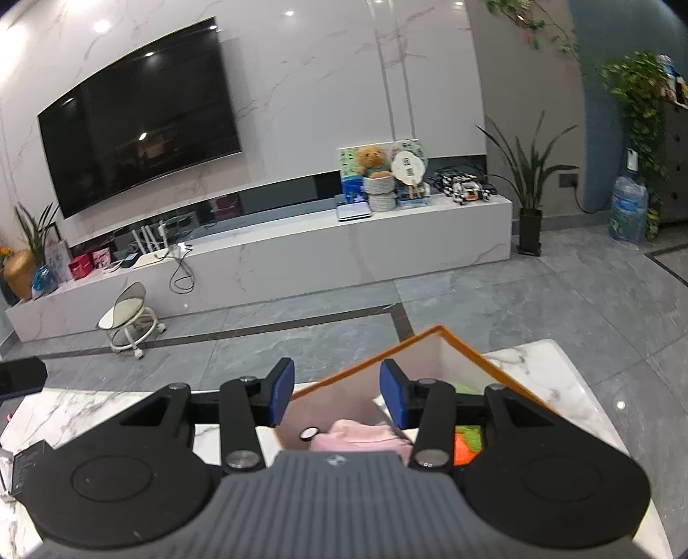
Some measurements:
Query: What distance is there between the point at (358, 300) and the point at (121, 376) (m)?
Result: Approx. 1.10 metres
Query: Judge whether the point at (305, 253) lies more than 0.6 metres away from the camera.
Result: Yes
Query: Calculate the distance from the point at (123, 157) to the point at (385, 125). Use m.
Result: Approx. 1.28 metres
Query: Would you say the point at (206, 450) lies more than 0.2 metres from where the camera is?
Result: Yes
Query: Okay, the point at (385, 125) versus the point at (121, 376): which one's closer to the camera?
Result: The point at (121, 376)
Query: farther from camera: the point at (123, 157) than the point at (130, 260)?
Result: No
